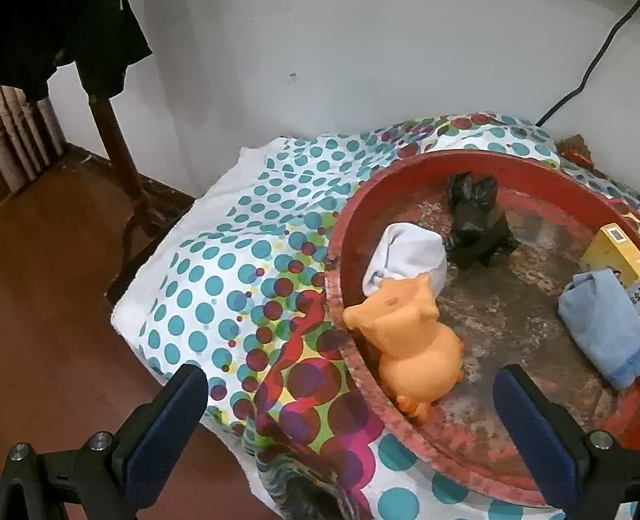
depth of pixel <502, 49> Approximately 14.1in.
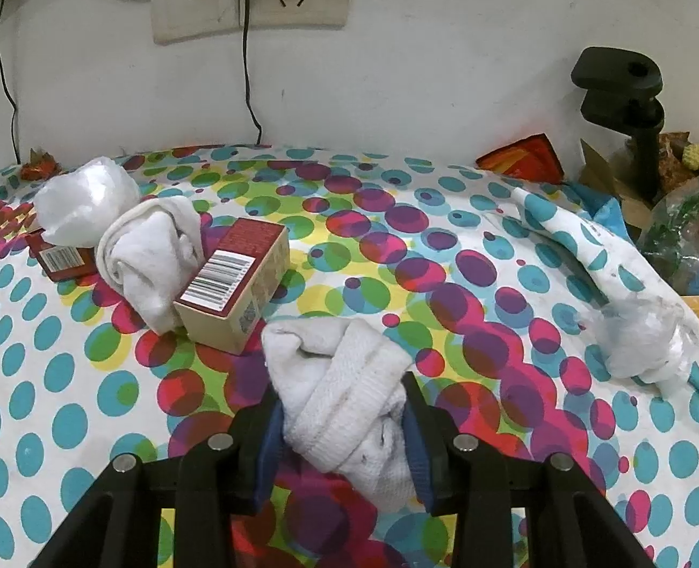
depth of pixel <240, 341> Approximately 5.4in.
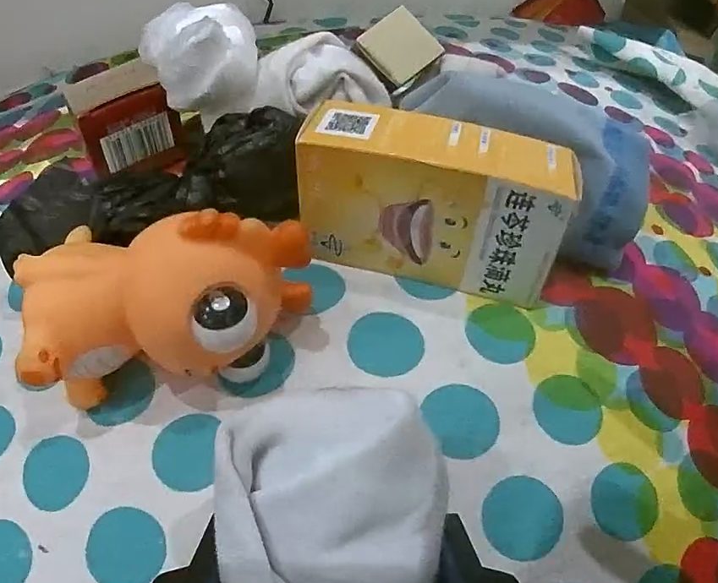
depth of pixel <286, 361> Approximately 6.3in.
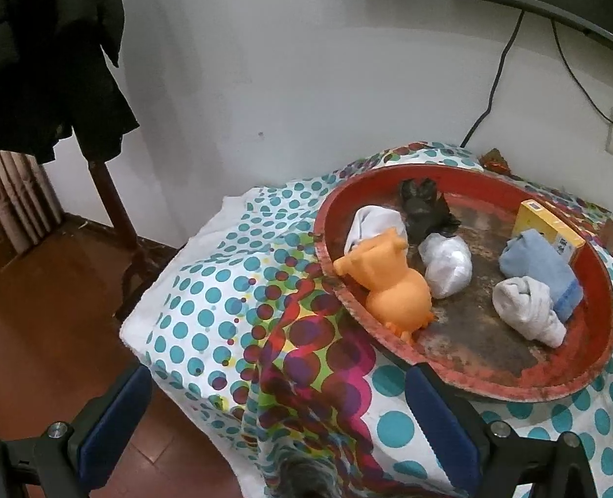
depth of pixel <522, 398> Approximately 4.9in.
